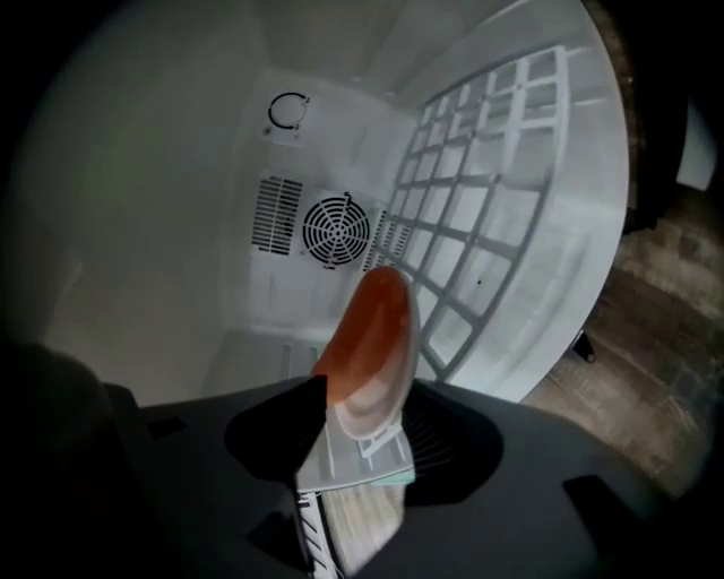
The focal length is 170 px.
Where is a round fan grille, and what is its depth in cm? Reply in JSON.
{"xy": [335, 231], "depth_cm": 19.0}
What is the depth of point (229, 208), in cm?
15.2
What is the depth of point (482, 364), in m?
0.232
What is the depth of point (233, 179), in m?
0.140
